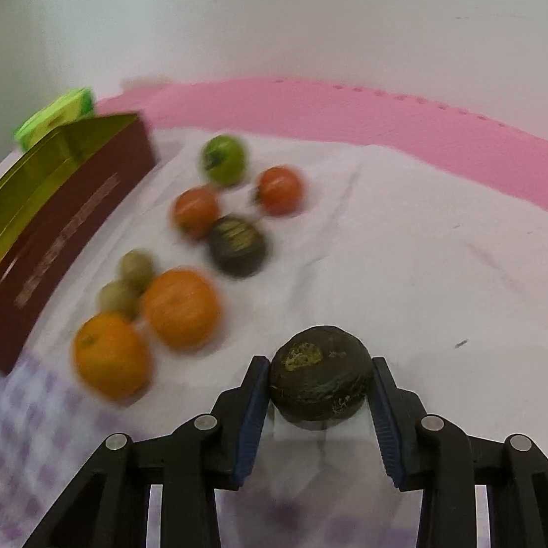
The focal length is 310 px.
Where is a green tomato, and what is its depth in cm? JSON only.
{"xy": [223, 163], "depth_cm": 18.8}
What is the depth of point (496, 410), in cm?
12.4
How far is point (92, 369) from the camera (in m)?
0.103
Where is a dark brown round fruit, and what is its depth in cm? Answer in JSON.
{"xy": [320, 375], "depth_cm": 10.1}
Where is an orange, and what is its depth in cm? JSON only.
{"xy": [179, 301], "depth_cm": 12.4}
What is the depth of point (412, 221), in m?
0.189
